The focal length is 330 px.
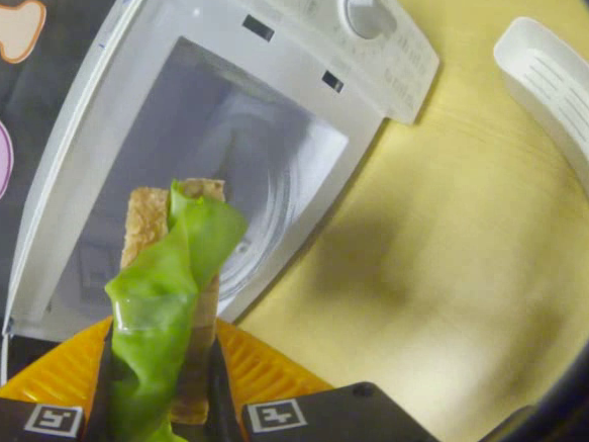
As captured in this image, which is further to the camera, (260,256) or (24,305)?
(260,256)

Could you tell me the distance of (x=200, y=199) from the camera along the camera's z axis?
111mm

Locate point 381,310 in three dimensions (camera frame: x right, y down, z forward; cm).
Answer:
(8.4, 8.7, 27.4)

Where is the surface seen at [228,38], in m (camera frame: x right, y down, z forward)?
(-0.031, -0.128, 0.172)

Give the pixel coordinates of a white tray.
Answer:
[569, 107]

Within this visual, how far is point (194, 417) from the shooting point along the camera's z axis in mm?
102

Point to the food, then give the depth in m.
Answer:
(164, 289), 0.092 m

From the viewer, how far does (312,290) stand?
0.33 m

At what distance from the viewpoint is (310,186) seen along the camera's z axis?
307 mm

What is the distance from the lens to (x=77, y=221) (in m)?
0.17

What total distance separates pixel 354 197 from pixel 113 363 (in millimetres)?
276

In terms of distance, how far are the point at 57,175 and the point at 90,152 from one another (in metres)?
0.03

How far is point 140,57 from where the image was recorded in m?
0.14

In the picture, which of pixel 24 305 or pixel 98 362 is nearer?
pixel 98 362

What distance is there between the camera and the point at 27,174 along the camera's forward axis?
40.3 cm

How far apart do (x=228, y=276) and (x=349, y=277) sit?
12.4cm

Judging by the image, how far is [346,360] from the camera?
0.28 m

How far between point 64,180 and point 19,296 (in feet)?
0.41

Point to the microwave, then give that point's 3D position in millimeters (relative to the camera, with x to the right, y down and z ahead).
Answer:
(276,15), at (3, -135, 160)

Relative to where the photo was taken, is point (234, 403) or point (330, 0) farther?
point (330, 0)
